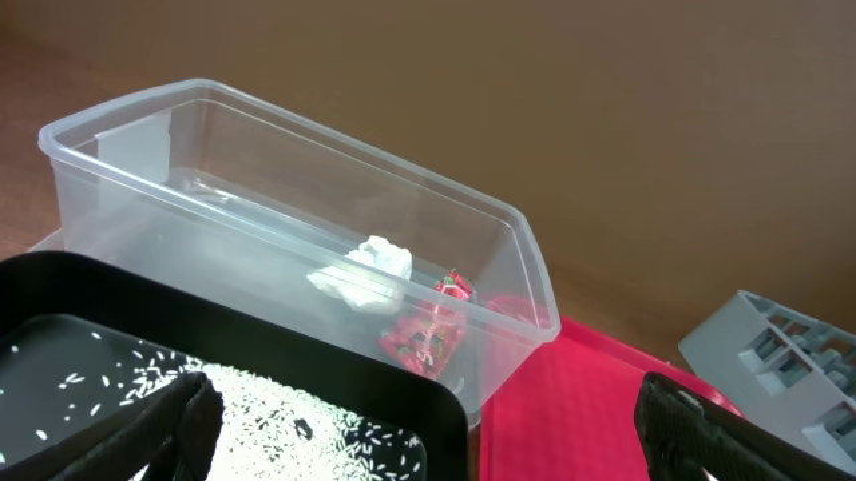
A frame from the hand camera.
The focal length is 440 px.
Laterally, the black tray at column 72, row 298 lies away from the gripper tips by 21.1 centimetres to the left.
To be level with the black tray at column 72, row 298, the gripper must still advance 14.2 centimetres.
